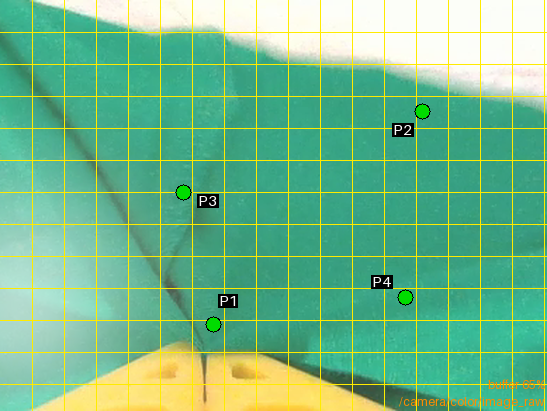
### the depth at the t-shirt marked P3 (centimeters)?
roughly 14 centimeters

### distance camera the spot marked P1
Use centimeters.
roughly 13 centimeters

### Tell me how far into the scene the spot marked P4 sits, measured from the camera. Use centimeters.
roughly 13 centimeters

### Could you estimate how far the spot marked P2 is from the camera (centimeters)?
roughly 15 centimeters

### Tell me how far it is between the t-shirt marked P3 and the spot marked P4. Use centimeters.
roughly 6 centimeters

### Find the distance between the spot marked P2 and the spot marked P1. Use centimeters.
roughly 8 centimeters

